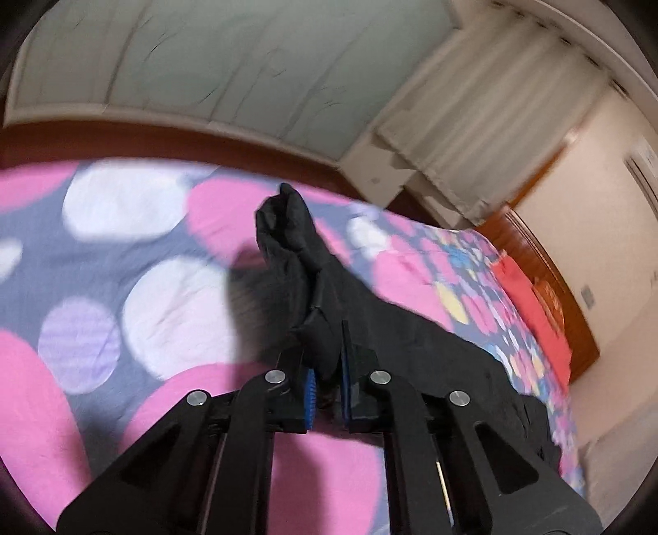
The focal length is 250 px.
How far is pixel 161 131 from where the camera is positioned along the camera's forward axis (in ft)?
3.95

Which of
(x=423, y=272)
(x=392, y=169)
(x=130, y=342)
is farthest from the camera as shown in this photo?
(x=392, y=169)

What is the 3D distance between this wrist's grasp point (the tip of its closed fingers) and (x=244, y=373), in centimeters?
5.8

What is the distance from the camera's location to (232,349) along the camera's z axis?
0.14 meters

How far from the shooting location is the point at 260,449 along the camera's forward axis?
0.153ft

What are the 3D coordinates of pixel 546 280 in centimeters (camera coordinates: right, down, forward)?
(153.7, 10.4, 130.8)

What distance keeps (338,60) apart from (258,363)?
1973 millimetres

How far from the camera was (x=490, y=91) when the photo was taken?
1337 millimetres

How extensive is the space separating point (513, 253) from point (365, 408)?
1902mm

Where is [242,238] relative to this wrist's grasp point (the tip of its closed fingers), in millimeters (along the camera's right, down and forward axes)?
(-75, -58, 82)

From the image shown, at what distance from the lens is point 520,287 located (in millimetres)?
1157

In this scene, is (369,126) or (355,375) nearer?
(355,375)

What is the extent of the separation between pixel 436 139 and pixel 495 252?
3.190 feet

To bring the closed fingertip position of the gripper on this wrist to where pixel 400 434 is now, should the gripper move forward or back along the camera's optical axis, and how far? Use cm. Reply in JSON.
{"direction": "back", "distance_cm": 7.9}

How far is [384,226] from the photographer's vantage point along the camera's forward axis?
1.536 feet

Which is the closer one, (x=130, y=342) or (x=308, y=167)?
(x=130, y=342)

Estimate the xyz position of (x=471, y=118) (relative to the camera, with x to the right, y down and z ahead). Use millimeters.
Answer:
(1089, -1130, 1491)

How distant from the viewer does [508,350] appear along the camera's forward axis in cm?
53.3

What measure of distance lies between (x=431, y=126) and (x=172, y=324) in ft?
7.12

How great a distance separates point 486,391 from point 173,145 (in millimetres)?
1769

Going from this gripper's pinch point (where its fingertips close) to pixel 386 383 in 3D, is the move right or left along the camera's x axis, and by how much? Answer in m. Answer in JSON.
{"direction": "right", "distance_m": 0.018}

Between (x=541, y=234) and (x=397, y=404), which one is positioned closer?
(x=397, y=404)

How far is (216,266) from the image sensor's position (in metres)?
0.18

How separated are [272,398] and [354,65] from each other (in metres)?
2.10

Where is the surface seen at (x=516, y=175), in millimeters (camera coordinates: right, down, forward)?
(1336, -647, 1365)

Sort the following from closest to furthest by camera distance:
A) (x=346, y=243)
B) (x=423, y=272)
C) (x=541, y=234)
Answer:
(x=346, y=243) < (x=423, y=272) < (x=541, y=234)

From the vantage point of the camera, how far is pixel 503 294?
3.458 feet
